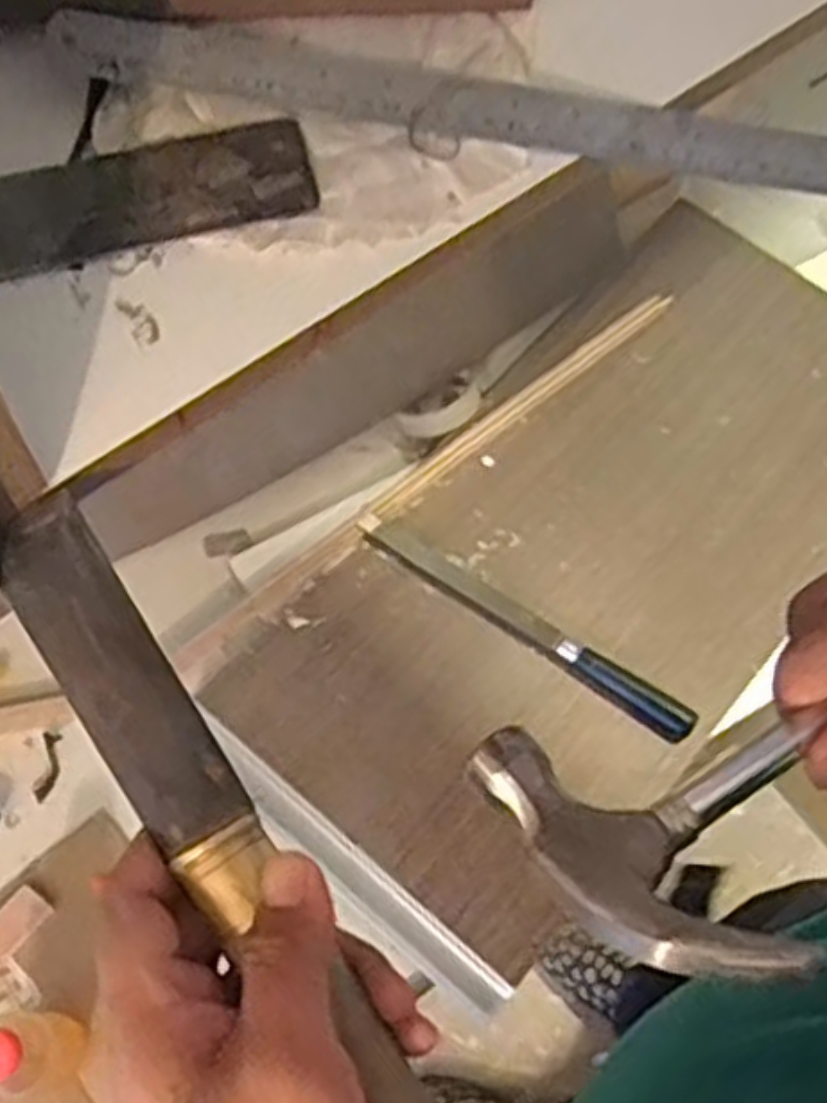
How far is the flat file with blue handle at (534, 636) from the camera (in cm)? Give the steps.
Edge pixels: (361, 524), (691, 733)
Actual size: about 33.3 cm
Apparent size = sqrt((691 - 361)^2 + (733 - 524)^2) = 391 px
Focal length: about 1140 px
Depth = focal length * actual size / apparent size = 1140 * 33.3 / 391 = 97.1 cm
